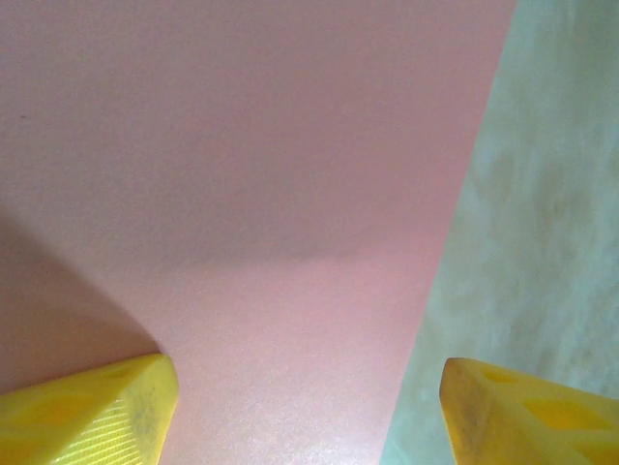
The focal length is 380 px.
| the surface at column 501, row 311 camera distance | 7.4 inches |
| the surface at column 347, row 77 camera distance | 3.7 inches |
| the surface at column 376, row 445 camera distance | 6.2 inches |
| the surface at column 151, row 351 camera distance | 3.5 inches |
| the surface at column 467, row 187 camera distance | 5.4 inches |
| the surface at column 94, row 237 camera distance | 2.9 inches |
